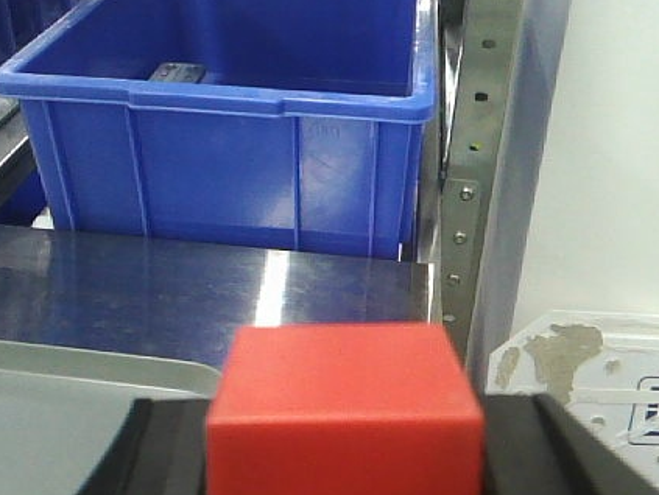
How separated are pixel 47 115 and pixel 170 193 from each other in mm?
113

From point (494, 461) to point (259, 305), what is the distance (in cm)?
47.7

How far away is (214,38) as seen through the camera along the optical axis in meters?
1.013

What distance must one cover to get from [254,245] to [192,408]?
562mm

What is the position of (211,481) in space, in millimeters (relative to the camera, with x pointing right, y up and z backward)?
(-14, -27, -90)

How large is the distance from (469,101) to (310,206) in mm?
193

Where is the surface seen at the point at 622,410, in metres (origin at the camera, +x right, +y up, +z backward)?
(0.349, -0.194, -0.921)

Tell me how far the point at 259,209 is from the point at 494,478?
1.846ft

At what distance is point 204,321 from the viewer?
1.801ft

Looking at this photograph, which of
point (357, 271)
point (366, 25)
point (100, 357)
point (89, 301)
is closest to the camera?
point (100, 357)

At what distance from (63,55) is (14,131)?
0.638ft

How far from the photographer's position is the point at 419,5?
78.5cm

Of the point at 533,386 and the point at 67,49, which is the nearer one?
the point at 67,49

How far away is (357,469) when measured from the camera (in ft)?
0.298

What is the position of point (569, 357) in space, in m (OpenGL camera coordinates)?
(0.279, -0.128, -0.898)

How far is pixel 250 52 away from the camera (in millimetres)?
1017

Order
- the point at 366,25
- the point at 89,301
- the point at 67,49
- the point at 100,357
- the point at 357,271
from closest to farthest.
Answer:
the point at 100,357
the point at 89,301
the point at 357,271
the point at 67,49
the point at 366,25

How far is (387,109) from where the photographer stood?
0.572 m

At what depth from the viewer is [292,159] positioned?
0.618 meters

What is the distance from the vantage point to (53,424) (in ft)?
1.434

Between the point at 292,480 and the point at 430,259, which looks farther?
the point at 430,259

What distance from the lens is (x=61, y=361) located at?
0.474 metres

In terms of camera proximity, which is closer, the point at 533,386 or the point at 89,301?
the point at 89,301
